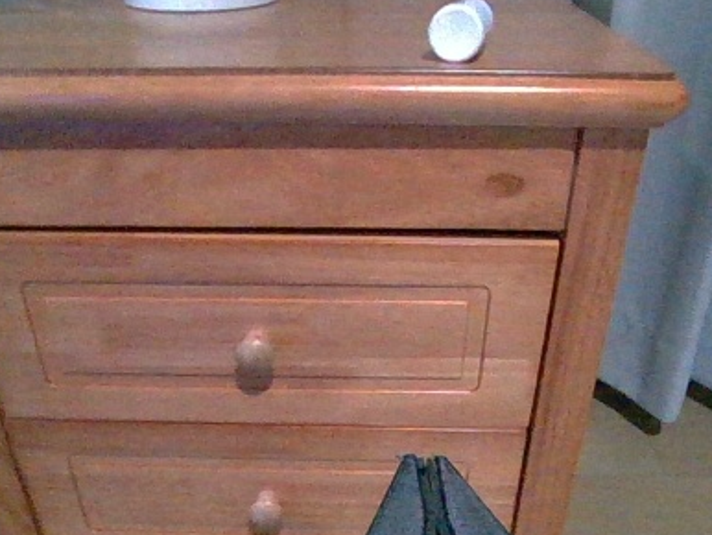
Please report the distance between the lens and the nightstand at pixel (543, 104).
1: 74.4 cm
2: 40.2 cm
2: 40.2 cm

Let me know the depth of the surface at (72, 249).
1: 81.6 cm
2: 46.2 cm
2: 46.2 cm

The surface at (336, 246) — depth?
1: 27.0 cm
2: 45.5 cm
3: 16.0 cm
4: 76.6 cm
2: 45.5 cm

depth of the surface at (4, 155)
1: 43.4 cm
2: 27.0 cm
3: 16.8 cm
1: 43.4 cm

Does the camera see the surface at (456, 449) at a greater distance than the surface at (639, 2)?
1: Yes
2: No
2: No

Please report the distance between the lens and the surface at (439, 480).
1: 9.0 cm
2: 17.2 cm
1: 9.0 cm

